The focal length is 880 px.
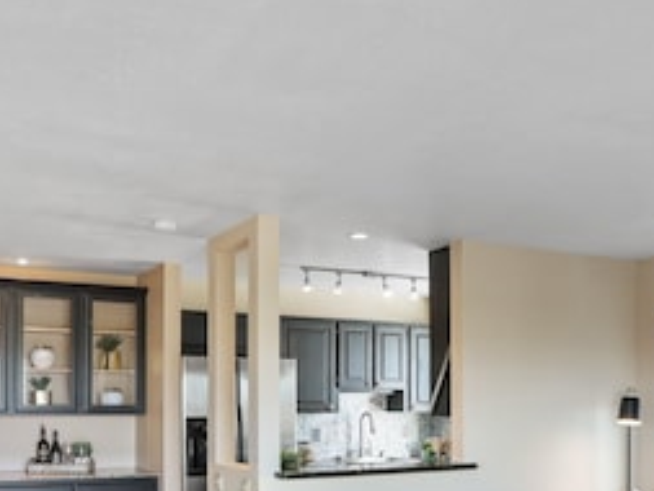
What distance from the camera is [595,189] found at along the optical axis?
4.11 metres

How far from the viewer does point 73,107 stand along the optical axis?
2996 millimetres

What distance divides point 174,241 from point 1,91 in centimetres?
262

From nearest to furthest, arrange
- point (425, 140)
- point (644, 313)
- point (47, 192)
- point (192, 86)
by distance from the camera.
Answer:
point (192, 86)
point (425, 140)
point (47, 192)
point (644, 313)

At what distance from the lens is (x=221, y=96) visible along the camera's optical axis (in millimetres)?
2882

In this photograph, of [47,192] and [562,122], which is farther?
[47,192]

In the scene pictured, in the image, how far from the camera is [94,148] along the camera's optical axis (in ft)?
11.4

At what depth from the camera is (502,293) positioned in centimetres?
565

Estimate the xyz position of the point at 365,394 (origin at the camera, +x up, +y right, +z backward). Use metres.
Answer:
(-1.33, 0.35, -7.71)

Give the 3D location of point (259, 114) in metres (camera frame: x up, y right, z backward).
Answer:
(0.43, -0.22, -3.06)

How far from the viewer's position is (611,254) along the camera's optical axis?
5.97 metres

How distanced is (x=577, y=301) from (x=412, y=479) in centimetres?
186

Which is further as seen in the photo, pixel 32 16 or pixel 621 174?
pixel 621 174

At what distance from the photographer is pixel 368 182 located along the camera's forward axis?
3964 mm

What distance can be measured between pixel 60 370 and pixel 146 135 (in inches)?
144

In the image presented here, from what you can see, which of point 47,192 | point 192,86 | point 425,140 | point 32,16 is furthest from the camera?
point 47,192

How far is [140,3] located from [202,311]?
193 inches

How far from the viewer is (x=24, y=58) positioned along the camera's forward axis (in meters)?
2.59

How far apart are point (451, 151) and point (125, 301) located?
3.83 m

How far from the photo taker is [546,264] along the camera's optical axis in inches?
231

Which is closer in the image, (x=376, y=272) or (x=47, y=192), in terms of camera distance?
(x=47, y=192)

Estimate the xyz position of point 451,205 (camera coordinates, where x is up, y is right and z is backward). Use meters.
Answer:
(0.19, 0.63, -4.45)

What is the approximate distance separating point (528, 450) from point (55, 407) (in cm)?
337
